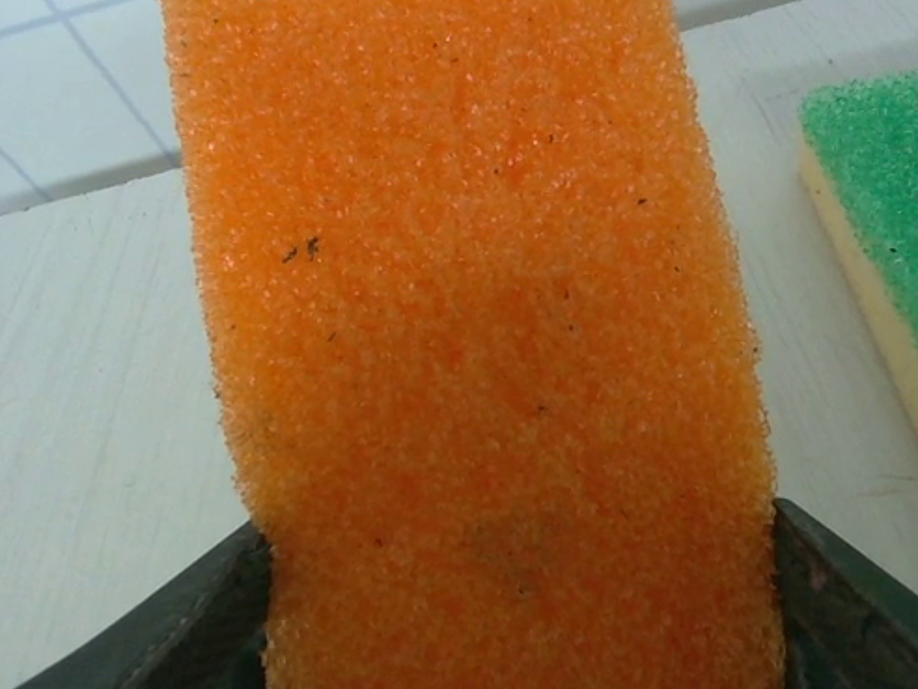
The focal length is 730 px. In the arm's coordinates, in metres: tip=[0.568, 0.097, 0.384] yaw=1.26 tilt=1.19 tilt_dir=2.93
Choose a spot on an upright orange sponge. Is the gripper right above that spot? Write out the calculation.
Upright orange sponge: pixel (489, 331)
Where the gripper would land: (530, 542)
Offset right in the picture ~ 0.001 m
Offset up in the picture ~ 0.016 m
Picture right, in the arm's axes = (cos(yaw), sin(yaw)) = (cos(1.26), sin(1.26)) = (0.306, 0.952)
Picture up, in the arm's axes = (-sin(yaw), cos(yaw)) = (-0.952, 0.306)
Move = offset right * picture right + offset up * picture up = 0.001 * (0.306, 0.952) + 0.016 * (-0.952, 0.306) = (-0.015, 0.006) m
New position = tip + move = (0.568, 0.097) + (-0.015, 0.006) = (0.553, 0.103) m
Length of the move = sqrt((-0.015)**2 + 0.006**2) = 0.016 m
Lined up (within 0.02 m)? 0.016 < 0.02, so yes
